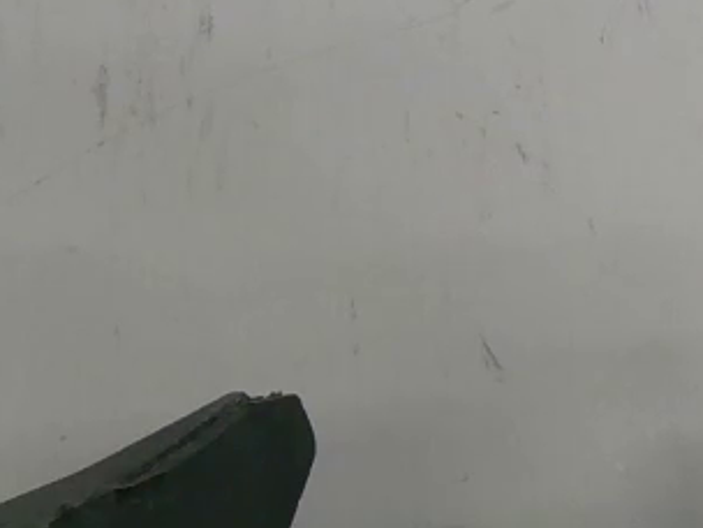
| 3D distance between the point at (500, 135) and the point at (530, 306) | 3.7 centimetres |
| the point at (79, 128) depth value | 22.3 centimetres |
| the point at (530, 306) depth from viewpoint | 19.4 centimetres |
| the point at (341, 341) depth estimate | 19.8 centimetres |
